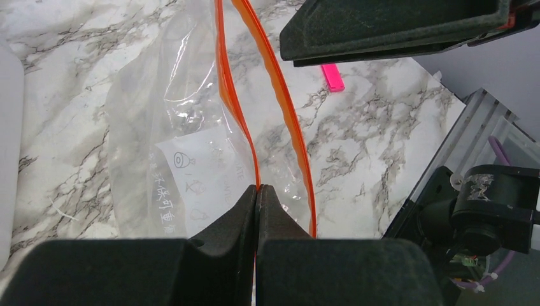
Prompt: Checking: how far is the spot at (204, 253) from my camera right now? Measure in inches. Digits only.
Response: 1.6

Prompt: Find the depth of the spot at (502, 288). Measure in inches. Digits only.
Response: 15.5

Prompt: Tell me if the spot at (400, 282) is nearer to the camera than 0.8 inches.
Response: No

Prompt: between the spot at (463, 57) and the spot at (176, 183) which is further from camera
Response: spot at (463, 57)

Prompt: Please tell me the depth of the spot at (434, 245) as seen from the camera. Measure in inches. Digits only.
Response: 14.8

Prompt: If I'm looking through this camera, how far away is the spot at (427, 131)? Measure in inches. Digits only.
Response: 18.3

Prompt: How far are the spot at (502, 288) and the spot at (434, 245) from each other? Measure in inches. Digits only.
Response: 5.0

